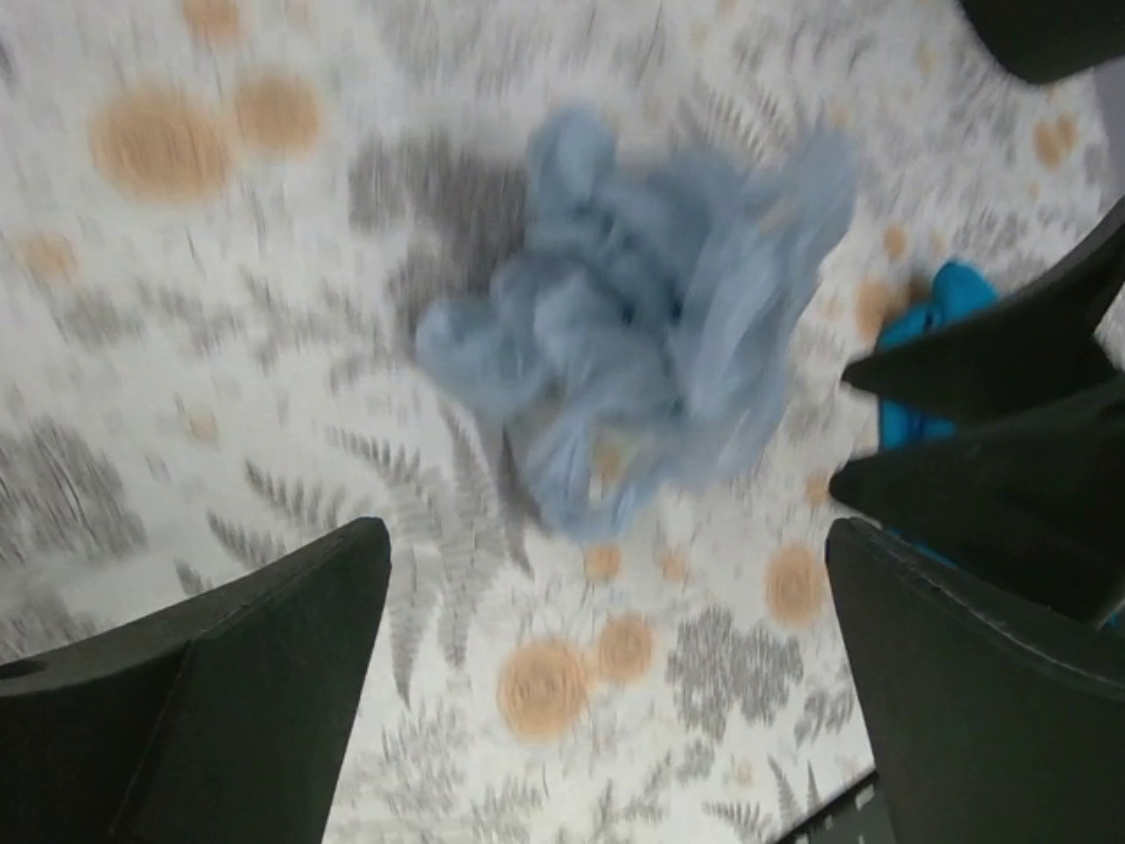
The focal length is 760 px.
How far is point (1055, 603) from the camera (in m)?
0.21
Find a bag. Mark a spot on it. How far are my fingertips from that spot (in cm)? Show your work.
Where the fingertips would meet: at (611, 525), depth ≈ 14.9 cm
Bag: at (647, 334), depth ≈ 25.9 cm
Ahead = object depth − fingertip depth = 25.9 − 14.9 = 11.0 cm
Right of the fingertips ≈ 1.1 cm
Down from the fingertips ≈ -5.1 cm
Straight-line distance = √(ahead² + right² + down²) = √(11.0² + 1.1² + (-5.1)²) = 12.2 cm
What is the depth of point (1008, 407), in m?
0.29
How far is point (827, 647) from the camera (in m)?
0.39
